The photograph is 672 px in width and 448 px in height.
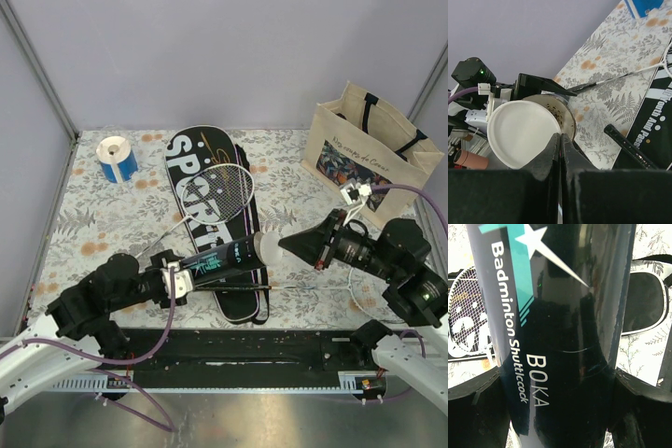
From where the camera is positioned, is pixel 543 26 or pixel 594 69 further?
pixel 543 26

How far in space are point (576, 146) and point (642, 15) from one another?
50.8cm

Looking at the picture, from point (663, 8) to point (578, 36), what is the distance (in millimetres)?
355

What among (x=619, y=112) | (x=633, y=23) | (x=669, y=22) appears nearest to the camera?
(x=619, y=112)

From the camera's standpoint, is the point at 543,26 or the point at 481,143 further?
the point at 481,143

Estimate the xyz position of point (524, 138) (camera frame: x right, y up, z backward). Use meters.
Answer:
(-0.032, -0.024, -0.163)

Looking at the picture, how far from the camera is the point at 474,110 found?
61.9 cm

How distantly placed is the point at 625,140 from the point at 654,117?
91 millimetres

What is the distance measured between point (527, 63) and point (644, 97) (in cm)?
52.1

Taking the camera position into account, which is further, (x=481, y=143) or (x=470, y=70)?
(x=481, y=143)

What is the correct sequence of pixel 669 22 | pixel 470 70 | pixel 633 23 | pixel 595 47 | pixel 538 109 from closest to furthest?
pixel 538 109 < pixel 470 70 < pixel 669 22 < pixel 633 23 < pixel 595 47

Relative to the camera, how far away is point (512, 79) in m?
0.815

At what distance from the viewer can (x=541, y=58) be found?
2.701 feet

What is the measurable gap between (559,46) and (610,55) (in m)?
0.266

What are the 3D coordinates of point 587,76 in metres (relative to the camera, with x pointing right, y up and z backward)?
(0.103, 0.133, -0.690)

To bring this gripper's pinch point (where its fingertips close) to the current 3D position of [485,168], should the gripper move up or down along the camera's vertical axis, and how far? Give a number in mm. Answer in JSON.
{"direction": "down", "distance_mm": 244}

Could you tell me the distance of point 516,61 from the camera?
0.783 m

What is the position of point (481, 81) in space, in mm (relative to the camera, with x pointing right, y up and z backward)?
(-151, 59, -351)

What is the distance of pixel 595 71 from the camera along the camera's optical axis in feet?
2.214

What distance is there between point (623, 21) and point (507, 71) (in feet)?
1.683

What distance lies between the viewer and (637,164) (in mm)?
403

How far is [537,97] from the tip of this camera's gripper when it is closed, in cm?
4.9

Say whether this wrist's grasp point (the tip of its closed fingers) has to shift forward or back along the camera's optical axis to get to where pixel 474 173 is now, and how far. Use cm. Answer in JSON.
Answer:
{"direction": "back", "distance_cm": 11.5}

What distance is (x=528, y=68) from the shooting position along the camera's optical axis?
822 millimetres

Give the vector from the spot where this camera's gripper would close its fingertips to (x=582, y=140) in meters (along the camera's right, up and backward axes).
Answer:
(0.069, -0.066, -0.414)

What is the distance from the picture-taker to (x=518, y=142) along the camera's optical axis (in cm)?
16.4

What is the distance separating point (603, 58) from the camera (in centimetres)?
68.2
